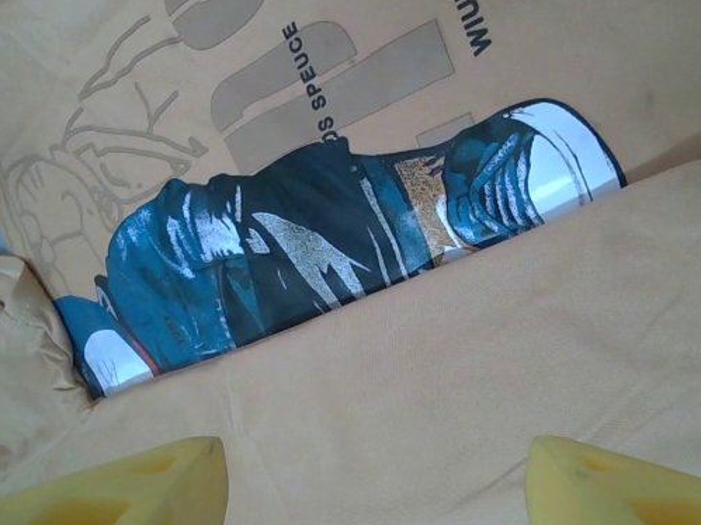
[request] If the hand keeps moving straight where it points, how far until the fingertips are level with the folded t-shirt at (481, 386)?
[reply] 8.3 cm.
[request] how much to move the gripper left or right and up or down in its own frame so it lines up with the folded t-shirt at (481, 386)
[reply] Right 3.7 cm / down 5.2 cm.
